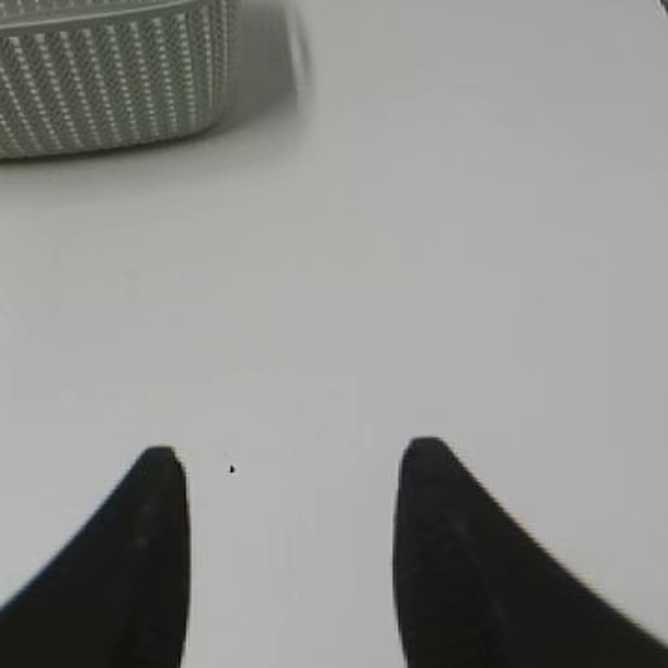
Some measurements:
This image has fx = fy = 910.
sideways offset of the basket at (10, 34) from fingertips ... 12.2 cm to the left
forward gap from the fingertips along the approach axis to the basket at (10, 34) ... 33.9 cm
